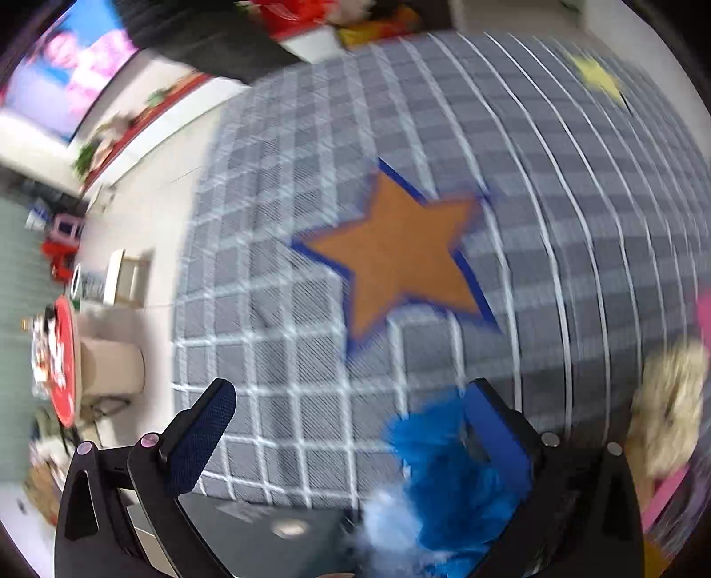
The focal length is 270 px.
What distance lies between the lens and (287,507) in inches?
7.76

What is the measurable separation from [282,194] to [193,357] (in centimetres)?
20.0

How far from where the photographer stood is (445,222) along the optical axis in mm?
204

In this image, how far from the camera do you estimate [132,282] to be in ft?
3.412

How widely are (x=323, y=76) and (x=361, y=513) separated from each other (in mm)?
516

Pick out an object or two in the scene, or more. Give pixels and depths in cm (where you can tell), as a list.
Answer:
- orange star [395,262]: 21.3 cm
- checked tablecloth [555,222]: 17.1 cm
- bright blue fluffy cloth [445,480]
- dark board [267,538]
- yellow star [595,75]
- cylinder seat [110,365]

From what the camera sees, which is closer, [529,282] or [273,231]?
[529,282]

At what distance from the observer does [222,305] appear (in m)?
0.255

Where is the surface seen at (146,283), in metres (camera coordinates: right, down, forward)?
(-1.078, -0.105, 1.168)

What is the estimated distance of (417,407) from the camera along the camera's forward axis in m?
0.188

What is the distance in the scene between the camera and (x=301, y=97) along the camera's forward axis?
0.956ft

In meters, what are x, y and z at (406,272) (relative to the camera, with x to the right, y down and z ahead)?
(0.045, -0.024, 0.208)

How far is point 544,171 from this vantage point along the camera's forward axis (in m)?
0.179

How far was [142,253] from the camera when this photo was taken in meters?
1.338

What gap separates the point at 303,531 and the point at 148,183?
231.8 cm

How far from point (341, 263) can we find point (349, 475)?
178 mm

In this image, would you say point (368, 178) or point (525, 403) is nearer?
point (525, 403)

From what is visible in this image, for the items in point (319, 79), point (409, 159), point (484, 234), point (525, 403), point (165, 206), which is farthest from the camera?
point (165, 206)
